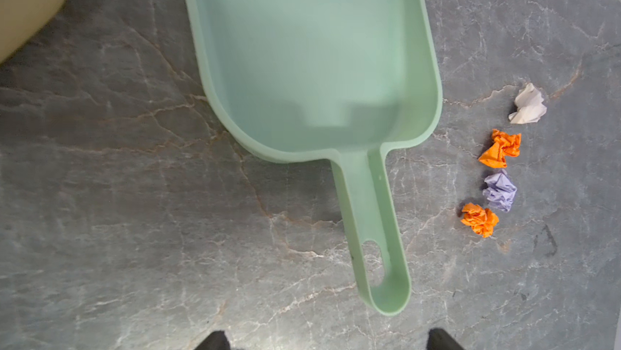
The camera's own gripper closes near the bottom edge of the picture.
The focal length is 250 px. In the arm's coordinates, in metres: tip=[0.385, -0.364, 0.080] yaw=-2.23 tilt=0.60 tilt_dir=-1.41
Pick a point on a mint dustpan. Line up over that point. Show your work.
Mint dustpan: pixel (320, 66)
Going straight down, the gripper lands at: (276, 291)
Offset right in the picture ≈ 0.027 m
Offset up in the picture ≈ 0.130 m
Picture right, in the arm's axes = (cos(yaw), sin(yaw)) = (cos(-2.23), sin(-2.23)) = (-0.612, -0.790)
Picture up, in the arm's axes = (-sin(yaw), cos(yaw)) = (0.790, -0.612)
Move = offset right × picture right + offset up × picture up = 0.027 × (-0.612, -0.790) + 0.130 × (0.790, -0.612) = (0.086, -0.101) m
Goal = tip + move = (0.385, -0.364) + (0.086, -0.101) = (0.471, -0.465) m
Distance to move = √(0.086² + (-0.101)²) = 0.133 m
Lined up before moving (within 0.02 m)? 0.133 ≥ 0.02, so no
